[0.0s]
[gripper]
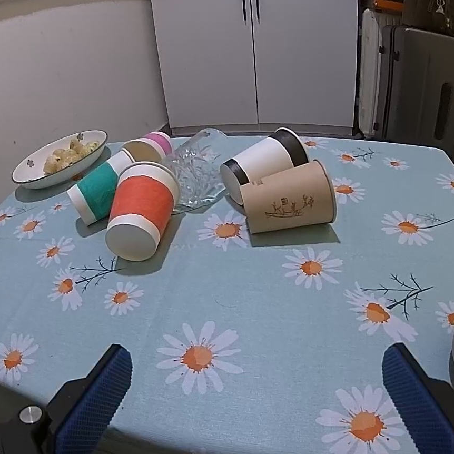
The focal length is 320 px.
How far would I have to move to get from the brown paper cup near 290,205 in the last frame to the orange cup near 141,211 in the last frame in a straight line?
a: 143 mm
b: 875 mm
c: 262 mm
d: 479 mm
a
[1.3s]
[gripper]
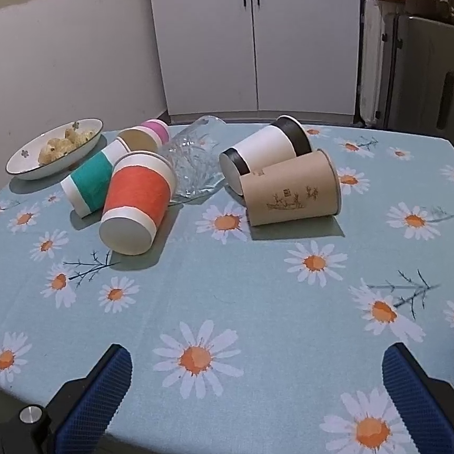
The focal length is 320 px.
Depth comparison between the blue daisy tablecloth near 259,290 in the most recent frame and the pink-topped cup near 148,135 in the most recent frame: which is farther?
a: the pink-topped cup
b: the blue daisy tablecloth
a
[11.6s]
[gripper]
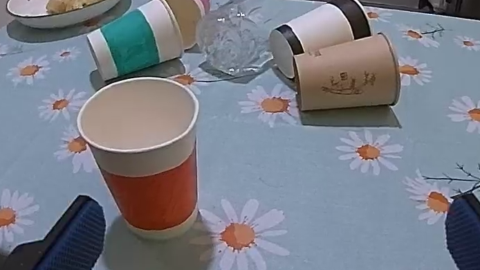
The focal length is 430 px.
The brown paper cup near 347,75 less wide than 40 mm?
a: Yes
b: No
b
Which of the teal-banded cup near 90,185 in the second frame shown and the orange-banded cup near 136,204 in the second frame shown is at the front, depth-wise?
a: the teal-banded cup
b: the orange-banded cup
b
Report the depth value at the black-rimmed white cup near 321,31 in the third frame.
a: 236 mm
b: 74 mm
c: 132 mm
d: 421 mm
d
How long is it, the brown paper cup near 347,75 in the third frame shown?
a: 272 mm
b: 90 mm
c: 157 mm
b
